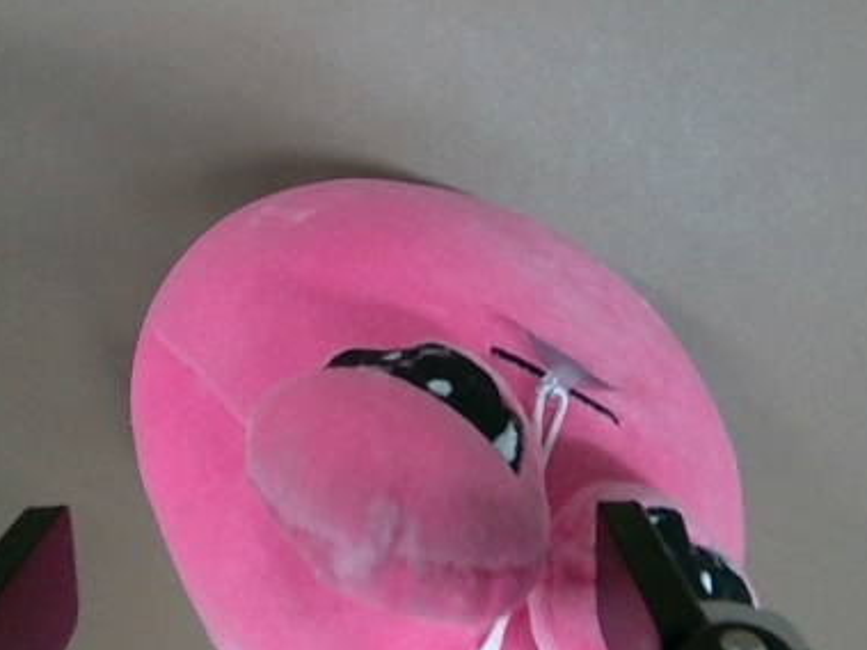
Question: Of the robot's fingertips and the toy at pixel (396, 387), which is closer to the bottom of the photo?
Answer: The robot's fingertips.

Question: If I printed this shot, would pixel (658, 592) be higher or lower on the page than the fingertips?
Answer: Lower.

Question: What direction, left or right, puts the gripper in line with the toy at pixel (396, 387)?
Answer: Right.

